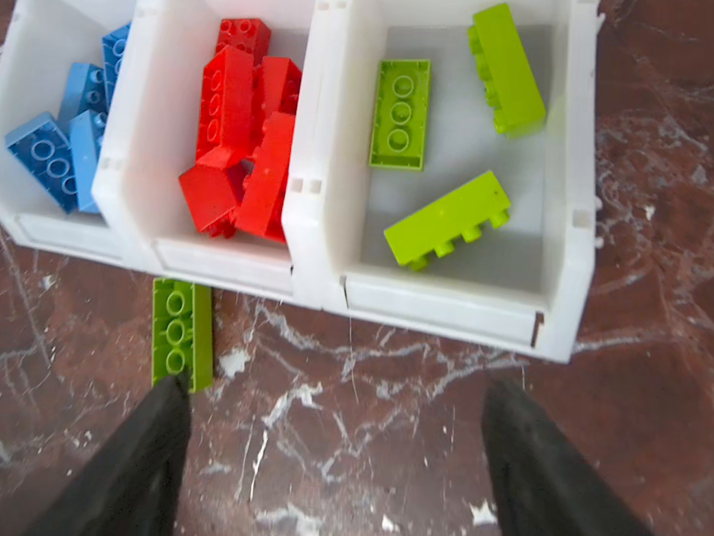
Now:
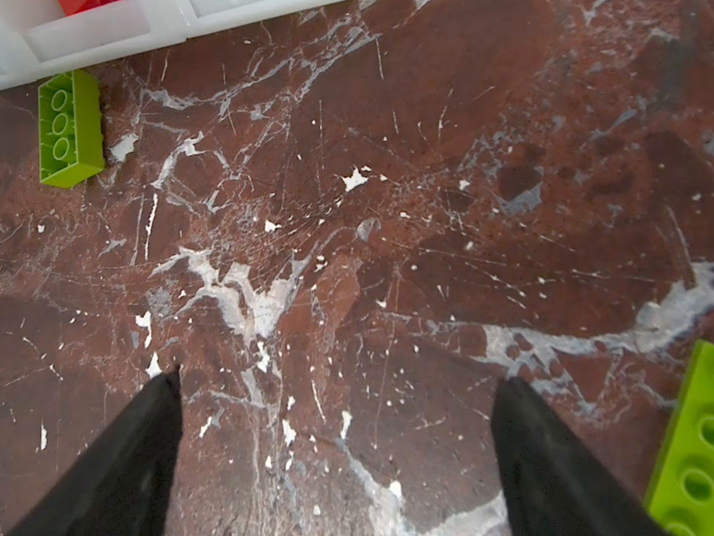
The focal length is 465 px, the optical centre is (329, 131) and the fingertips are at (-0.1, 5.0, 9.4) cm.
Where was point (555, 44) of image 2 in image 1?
out of view
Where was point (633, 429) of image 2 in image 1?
out of view
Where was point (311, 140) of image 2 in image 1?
[440, 449]
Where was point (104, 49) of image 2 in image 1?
[237, 286]
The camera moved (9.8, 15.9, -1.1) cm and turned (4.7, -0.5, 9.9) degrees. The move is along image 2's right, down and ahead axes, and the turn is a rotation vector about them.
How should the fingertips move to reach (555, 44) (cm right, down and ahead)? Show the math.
Same point in image 1: out of view, so can't triangulate
Depth: about 20.6 cm
Right of the camera: about 10.0 cm
Down from the camera: about -3.6 cm
From the fingertips = (right, down, depth) - fingertips = (10.0, -3.6, 20.6) - (-0.1, 5.0, 9.4) = (10.1, -8.6, 11.2) cm
Between the fingers? no
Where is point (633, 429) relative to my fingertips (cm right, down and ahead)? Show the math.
Same point in image 1: out of view, so can't triangulate
Depth: about 16.3 cm
Right of the camera: about 10.7 cm
Down from the camera: about 9.8 cm
From the fingertips = (right, down, depth) - fingertips = (10.7, 9.8, 16.3) - (-0.1, 5.0, 9.4) = (10.8, 4.8, 6.9) cm
Between the fingers? no
